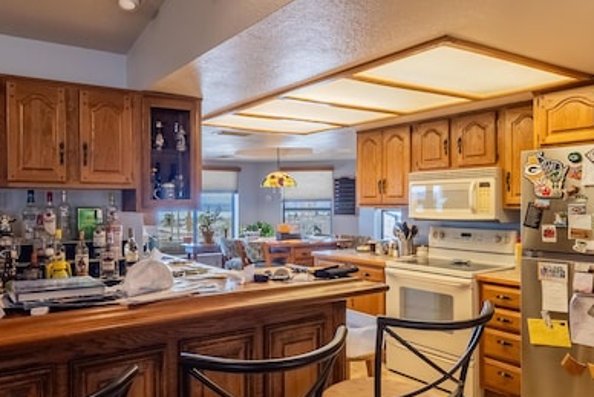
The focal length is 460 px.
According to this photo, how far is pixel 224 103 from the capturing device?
10.6 feet

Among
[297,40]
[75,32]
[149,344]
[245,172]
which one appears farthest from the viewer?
[245,172]

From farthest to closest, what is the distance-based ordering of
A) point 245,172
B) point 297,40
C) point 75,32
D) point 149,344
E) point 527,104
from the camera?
1. point 245,172
2. point 527,104
3. point 75,32
4. point 297,40
5. point 149,344

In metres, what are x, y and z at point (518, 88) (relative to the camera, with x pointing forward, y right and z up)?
(3.15, 1.39, 0.70)

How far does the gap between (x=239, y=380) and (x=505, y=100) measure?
2.85 meters

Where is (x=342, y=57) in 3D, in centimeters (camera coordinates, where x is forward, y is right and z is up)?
(226, 20, 67)

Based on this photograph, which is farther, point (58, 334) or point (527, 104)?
point (527, 104)

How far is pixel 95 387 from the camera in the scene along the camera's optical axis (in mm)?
1398

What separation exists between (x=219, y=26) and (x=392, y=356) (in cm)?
306

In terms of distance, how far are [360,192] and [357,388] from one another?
3.24m

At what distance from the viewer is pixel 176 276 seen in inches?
90.8

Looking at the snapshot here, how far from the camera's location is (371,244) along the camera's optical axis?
16.7 feet

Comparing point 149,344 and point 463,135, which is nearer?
point 149,344

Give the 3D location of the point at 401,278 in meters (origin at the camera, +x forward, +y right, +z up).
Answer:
(3.92, 0.85, -0.67)

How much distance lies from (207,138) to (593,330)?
163 inches

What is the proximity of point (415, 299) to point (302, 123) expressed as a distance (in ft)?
5.86

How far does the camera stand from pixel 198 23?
86.9 inches

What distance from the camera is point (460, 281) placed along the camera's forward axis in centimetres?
349

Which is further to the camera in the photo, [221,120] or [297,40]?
[221,120]

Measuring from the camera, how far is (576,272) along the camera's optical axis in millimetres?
2740

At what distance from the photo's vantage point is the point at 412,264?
4008 mm

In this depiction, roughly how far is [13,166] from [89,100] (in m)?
0.60

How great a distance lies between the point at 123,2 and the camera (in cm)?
240
